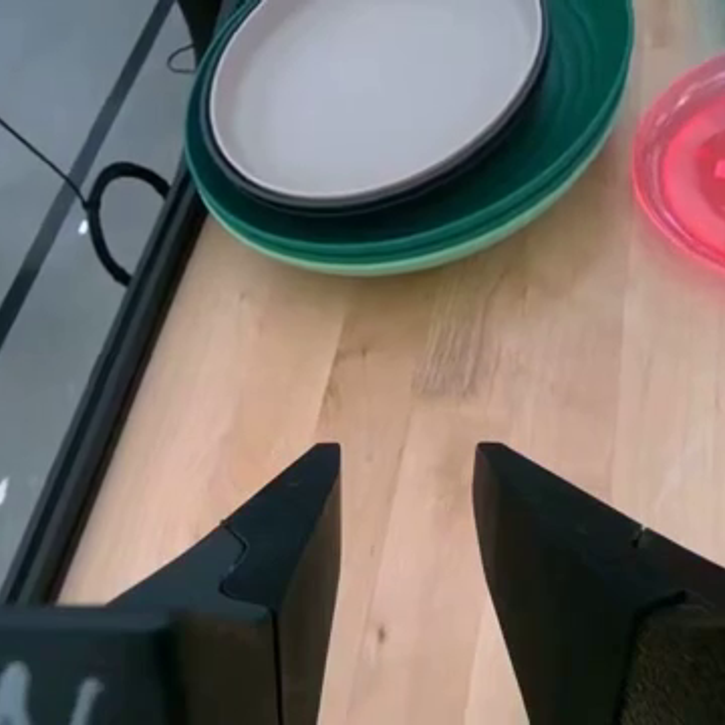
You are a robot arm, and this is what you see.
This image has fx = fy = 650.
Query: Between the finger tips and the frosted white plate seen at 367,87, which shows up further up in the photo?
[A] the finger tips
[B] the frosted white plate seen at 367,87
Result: [B]
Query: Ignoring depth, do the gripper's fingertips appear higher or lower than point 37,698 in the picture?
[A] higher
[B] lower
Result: [A]
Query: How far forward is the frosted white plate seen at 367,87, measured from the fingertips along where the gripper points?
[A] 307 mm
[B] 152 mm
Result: [A]
